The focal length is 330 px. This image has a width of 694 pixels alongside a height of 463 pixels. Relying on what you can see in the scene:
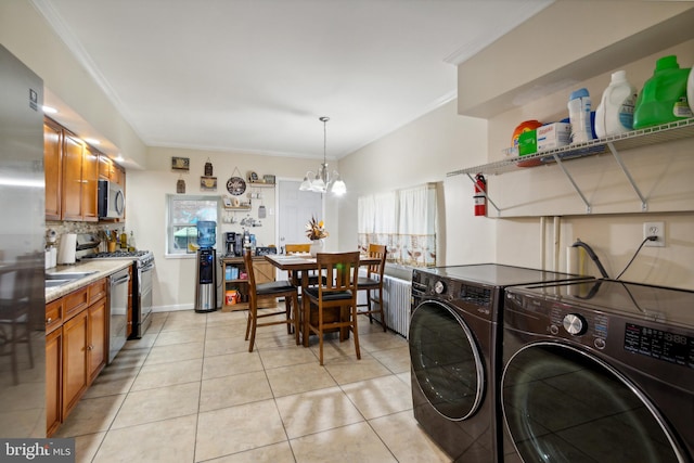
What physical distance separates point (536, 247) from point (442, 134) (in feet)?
4.93

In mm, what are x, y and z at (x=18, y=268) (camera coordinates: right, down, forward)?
(-1116, 125, 1112)

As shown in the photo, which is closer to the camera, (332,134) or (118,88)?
(118,88)

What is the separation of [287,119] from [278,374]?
106 inches

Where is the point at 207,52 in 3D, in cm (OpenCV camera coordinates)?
(-100, -128, 234)

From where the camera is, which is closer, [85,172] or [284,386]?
[284,386]

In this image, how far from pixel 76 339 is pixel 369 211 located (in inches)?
130

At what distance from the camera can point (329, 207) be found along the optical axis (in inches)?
228

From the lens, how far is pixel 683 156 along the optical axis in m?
1.44

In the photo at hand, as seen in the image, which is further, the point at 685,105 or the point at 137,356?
the point at 137,356

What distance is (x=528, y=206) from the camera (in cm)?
217

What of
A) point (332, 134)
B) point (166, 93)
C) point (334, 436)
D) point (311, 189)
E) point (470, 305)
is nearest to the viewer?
point (470, 305)

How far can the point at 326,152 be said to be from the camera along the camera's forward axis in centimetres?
540

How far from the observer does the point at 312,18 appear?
1.97 meters

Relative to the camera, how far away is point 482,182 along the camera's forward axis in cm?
254

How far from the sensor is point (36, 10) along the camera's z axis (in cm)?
182

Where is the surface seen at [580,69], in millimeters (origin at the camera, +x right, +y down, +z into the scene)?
(1255, -868, 1757)

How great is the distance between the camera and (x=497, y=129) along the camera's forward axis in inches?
95.7

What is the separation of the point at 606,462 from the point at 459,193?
225cm

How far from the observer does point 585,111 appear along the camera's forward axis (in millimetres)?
1659

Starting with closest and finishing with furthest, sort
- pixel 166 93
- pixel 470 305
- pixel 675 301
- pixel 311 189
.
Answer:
pixel 675 301 → pixel 470 305 → pixel 166 93 → pixel 311 189

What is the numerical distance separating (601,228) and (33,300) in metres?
2.63

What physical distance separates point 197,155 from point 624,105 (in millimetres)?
4979
